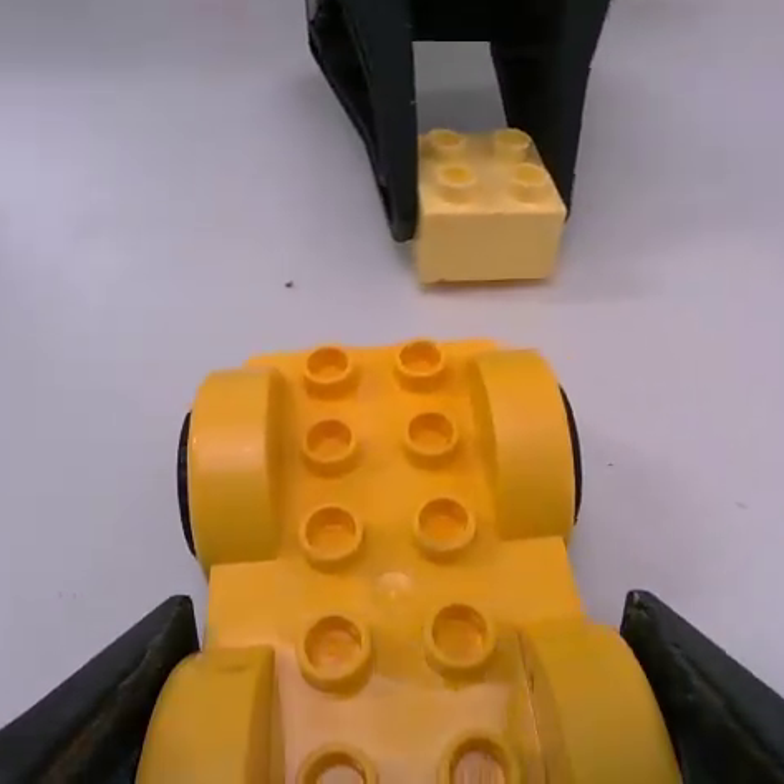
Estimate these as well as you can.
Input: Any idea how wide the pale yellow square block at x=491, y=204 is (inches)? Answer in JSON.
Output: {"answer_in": 1.3}
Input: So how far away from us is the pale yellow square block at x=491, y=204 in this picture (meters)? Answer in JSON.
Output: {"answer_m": 0.145}
